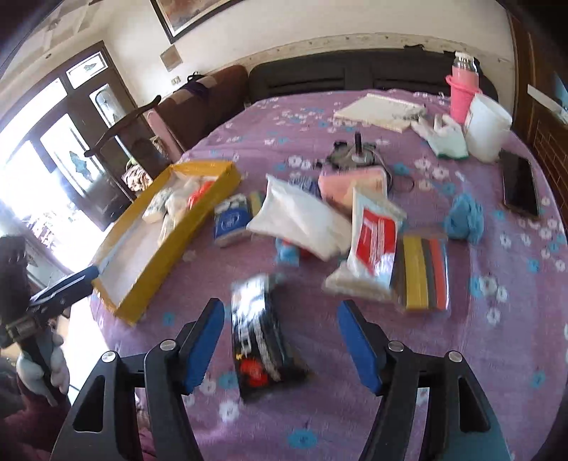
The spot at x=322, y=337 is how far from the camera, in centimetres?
18.7 centimetres
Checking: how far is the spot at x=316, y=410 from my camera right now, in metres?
0.145 metres
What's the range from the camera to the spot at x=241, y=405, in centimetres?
16.3 centimetres
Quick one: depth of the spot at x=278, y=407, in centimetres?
15.5 centimetres
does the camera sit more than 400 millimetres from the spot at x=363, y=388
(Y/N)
N
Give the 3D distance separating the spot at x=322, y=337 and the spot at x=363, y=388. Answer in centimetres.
6.3 centimetres
